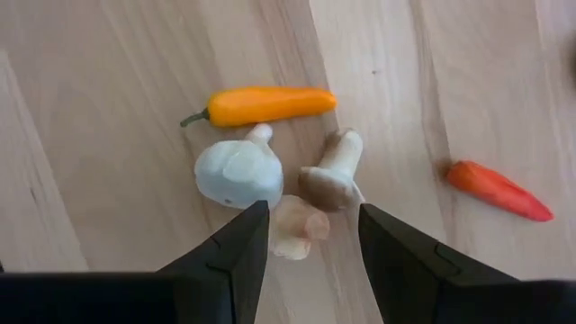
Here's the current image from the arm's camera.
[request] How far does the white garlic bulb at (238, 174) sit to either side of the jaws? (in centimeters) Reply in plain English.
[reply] The arm's lateral step to align the jaws with the white garlic bulb at (238, 174) is 3.0 centimeters to the left.
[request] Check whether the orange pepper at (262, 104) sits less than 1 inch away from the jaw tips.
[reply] No.
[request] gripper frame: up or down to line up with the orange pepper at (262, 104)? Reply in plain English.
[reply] To aim directly at the orange pepper at (262, 104), the end effector must shift, in its own frame, up.
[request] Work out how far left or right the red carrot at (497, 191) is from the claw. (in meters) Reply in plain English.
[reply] The horizontal offset in the image from the tool tip to the red carrot at (497, 191) is 0.079 meters to the right.
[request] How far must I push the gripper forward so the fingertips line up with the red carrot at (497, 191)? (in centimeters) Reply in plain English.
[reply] Depth-wise, along the approach, the red carrot at (497, 191) lies in front of the fingers by 1.7 centimeters.
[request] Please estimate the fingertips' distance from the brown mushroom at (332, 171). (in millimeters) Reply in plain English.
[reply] From the fingertips, the distance to the brown mushroom at (332, 171) comes to 18 millimeters.
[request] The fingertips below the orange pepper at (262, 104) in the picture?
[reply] Yes.
